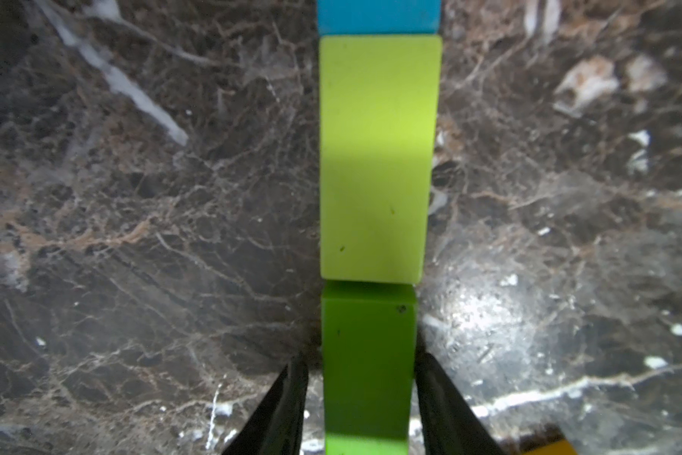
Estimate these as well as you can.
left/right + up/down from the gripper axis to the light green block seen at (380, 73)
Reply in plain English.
Aligning the claw with the light green block seen at (380, 73) in the gripper's frame takes 0.005 metres right and 0.090 metres up.
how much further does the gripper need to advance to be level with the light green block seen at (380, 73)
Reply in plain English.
The light green block seen at (380, 73) lies ahead of the gripper tips, along the gripper axis, by 0.009 metres.
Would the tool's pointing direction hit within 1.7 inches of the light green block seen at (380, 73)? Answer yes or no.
no
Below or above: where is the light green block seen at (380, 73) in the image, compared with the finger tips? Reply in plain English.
In the image, the light green block seen at (380, 73) is above the finger tips.
